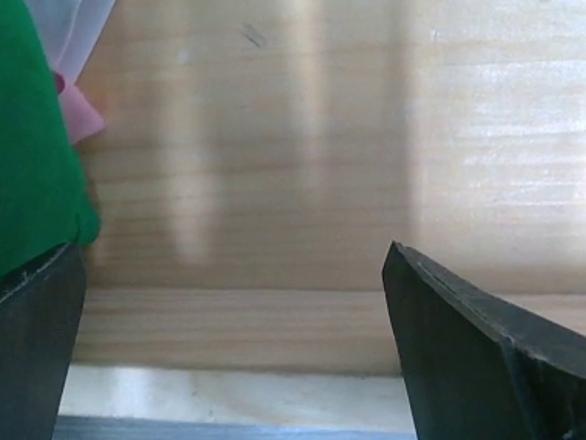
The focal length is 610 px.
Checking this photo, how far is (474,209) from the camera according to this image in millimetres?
176

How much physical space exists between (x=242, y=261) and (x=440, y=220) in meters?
0.06

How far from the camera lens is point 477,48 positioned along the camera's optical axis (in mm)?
163

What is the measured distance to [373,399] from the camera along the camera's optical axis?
14.5cm

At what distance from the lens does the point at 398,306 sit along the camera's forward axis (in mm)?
143

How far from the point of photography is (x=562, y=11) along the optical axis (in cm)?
15.9

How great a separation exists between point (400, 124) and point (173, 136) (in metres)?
0.07

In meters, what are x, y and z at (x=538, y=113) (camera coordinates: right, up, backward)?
(0.066, 0.029, -0.167)

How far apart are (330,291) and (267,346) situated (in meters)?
0.04

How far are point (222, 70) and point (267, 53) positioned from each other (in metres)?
0.01

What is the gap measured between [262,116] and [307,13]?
0.03 meters

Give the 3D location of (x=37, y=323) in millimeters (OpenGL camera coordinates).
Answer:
(-50, -20, -116)

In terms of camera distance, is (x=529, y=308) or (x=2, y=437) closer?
(x=2, y=437)

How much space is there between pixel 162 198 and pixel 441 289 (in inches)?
3.80

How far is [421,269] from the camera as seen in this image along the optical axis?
12.7 cm

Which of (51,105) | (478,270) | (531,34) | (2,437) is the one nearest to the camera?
(2,437)

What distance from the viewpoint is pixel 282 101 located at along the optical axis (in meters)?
0.17

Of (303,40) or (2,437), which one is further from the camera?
(303,40)

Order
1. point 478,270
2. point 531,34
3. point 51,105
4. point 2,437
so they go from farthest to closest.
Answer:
point 478,270 > point 531,34 > point 51,105 > point 2,437

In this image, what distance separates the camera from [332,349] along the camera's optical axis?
0.15 m

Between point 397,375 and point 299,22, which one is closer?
point 397,375

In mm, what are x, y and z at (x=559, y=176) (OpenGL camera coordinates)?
(73, 12, -172)

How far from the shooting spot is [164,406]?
147mm
